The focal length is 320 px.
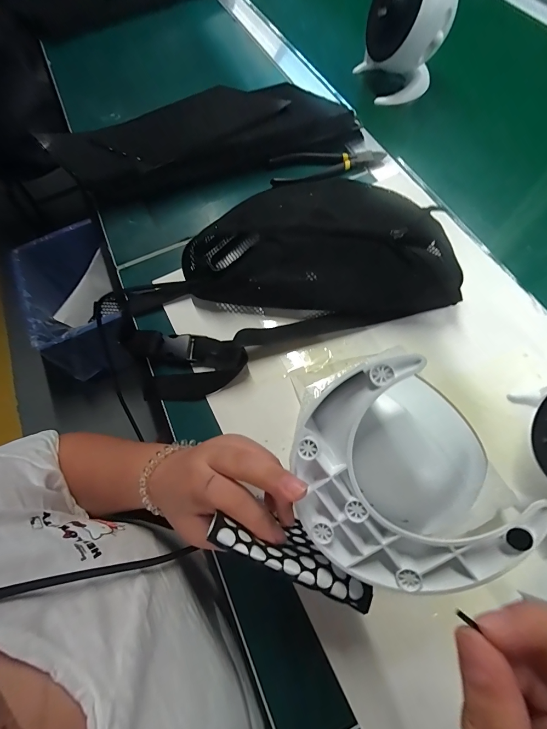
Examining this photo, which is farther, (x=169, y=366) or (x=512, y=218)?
(x=512, y=218)

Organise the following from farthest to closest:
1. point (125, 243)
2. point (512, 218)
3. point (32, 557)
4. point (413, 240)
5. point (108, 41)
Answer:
point (512, 218), point (108, 41), point (125, 243), point (413, 240), point (32, 557)

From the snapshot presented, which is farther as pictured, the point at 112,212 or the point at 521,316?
the point at 112,212

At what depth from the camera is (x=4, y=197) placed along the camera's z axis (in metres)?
1.151

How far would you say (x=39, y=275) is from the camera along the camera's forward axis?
1.019 m

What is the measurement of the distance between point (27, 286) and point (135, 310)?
888 millimetres

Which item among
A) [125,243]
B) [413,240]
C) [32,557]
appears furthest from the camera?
[125,243]

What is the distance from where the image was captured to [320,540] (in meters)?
0.177

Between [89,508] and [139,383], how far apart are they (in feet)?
2.824

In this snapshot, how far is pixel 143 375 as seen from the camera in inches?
43.15

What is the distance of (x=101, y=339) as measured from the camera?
0.954m

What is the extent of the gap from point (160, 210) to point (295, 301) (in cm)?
22.9

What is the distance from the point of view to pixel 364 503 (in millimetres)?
170

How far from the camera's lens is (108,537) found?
0.830 ft

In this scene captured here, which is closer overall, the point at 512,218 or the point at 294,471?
the point at 294,471

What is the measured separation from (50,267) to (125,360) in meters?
0.378

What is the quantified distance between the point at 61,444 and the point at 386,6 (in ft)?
2.159

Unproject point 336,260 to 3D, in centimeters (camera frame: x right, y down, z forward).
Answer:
(6.3, -10.4, 32.2)

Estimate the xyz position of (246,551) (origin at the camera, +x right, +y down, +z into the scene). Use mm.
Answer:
(-14, 102, 176)

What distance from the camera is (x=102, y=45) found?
654 millimetres

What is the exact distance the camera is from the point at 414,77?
1.576 ft

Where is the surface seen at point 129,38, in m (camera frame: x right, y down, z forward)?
(-0.291, -0.660, 0.656)

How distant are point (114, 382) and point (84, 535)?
0.933 meters
